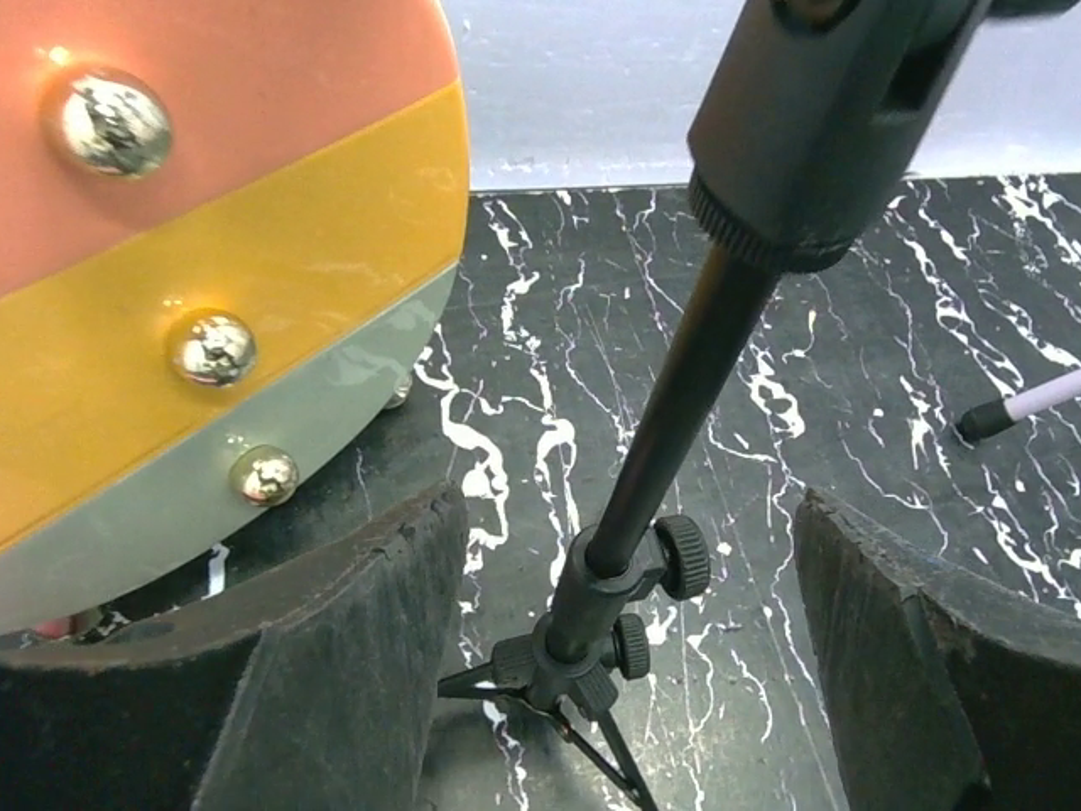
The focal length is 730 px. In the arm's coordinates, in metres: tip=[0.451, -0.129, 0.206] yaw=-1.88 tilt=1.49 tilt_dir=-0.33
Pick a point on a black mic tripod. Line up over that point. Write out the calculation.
Black mic tripod: pixel (835, 68)
Where the gripper would land: (628, 499)
Gap right in the image ≈ 0.000 m
Gap up in the image ≈ -0.006 m, after correcting for the viewing angle (in raw pixels, the point is above the landing spot)
Image right, in the arm's axes = (cos(yaw), sin(yaw)) = (cos(-1.88), sin(-1.88)) = (-0.304, -0.953)
Image up, in the arm's axes = (-sin(yaw), cos(yaw)) = (0.953, -0.304)
Move = gap right × image right + gap up × image up = 0.000 × (-0.304, -0.953) + (-0.006) × (0.953, -0.304) = (-0.006, 0.002) m
Target = tip + move = (0.451, -0.129) + (-0.006, 0.002) = (0.445, -0.127) m
Distance to move = √((-0.006)² + 0.002²) = 0.006 m
Lined up before the move (within 0.02 m)? 0.006 < 0.02, so yes
